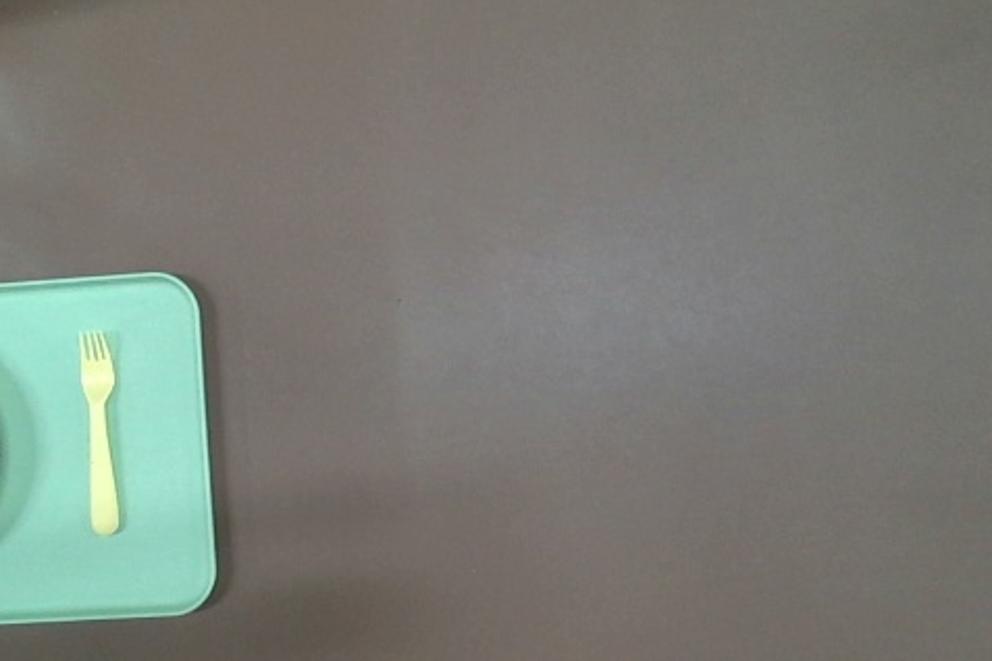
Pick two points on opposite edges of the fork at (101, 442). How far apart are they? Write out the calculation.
Physical size ~ 15.9 cm
Edge pixels: (95, 331), (106, 534)
Size in the image = sqrt((106 - 95)**2 + (534 - 331)**2) = 203 px
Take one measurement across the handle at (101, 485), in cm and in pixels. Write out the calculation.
Physical size ~ 10.2 cm
Edge pixels: (93, 406), (107, 536)
Size in the image = sqrt((107 - 93)**2 + (536 - 406)**2) = 131 px
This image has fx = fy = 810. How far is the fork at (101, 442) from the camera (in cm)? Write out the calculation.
Depth = focal length * physical size / size in the image = 810 * 15.9 / 203 = 63.4 cm
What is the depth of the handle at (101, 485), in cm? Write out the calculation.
Depth = focal length * physical size / size in the image = 810 * 10.2 / 131 = 63.1 cm
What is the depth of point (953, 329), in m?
0.605
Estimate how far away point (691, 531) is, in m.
0.613
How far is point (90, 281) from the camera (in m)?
0.626
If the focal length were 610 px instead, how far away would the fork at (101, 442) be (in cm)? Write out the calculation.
Depth = focal length * physical size / size in the image = 610 * 15.9 / 203 = 47.8 cm
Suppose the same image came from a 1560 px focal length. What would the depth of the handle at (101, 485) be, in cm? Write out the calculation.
Depth = focal length * physical size / size in the image = 1560 * 10.2 / 131 = 121.5 cm
